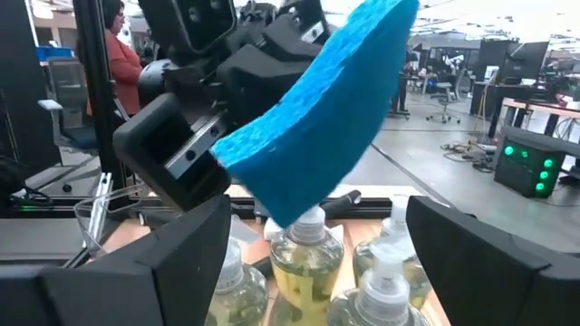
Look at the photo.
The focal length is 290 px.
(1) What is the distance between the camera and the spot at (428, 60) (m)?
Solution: 4.569 m
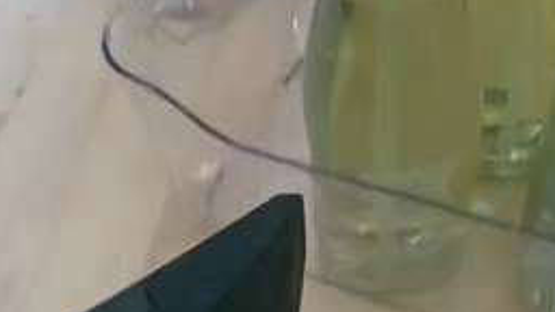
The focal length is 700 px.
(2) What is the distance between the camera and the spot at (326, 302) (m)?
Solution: 0.295 m
